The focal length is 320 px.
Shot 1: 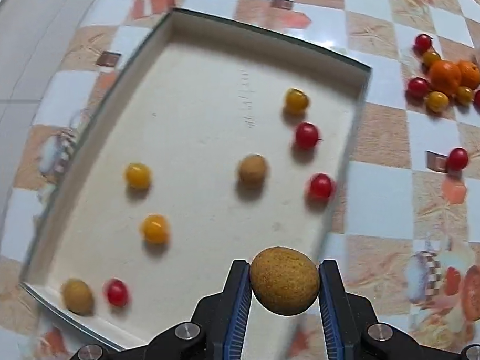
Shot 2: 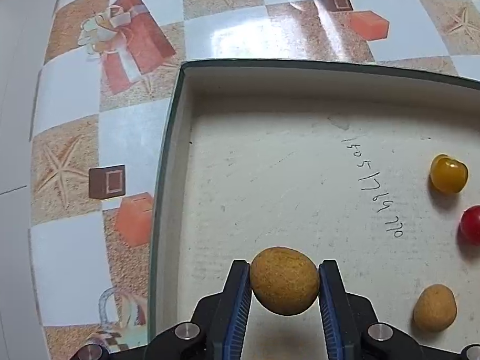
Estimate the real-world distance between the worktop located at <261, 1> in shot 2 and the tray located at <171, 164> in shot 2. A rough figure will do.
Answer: 15 centimeters
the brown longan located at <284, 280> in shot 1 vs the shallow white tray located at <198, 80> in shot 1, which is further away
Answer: the shallow white tray
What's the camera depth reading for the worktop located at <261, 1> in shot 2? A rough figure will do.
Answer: 22 centimeters
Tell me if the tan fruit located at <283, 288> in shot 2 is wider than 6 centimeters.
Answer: nope
